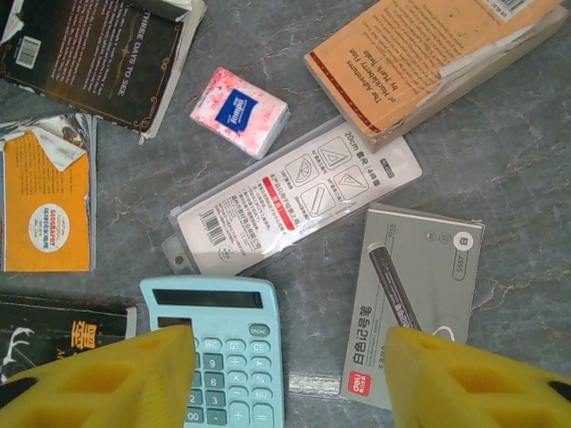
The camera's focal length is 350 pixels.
[request] Is the spot at (490, 86) in front of the spot at (77, 173), as seen from the camera? (Y/N)
[reply] Y
[request] whats closer to the camera the spot at (86, 202) or the calculator located at (227, 342)
[reply] the calculator located at (227, 342)
[request] Is the spot at (318, 54) nearer the camera than the spot at (70, 29) is? (Y/N)
[reply] Y
[request] I'm wondering how far the calculator located at (227, 342) is from the spot at (86, 202).
[reply] About 20.1cm.
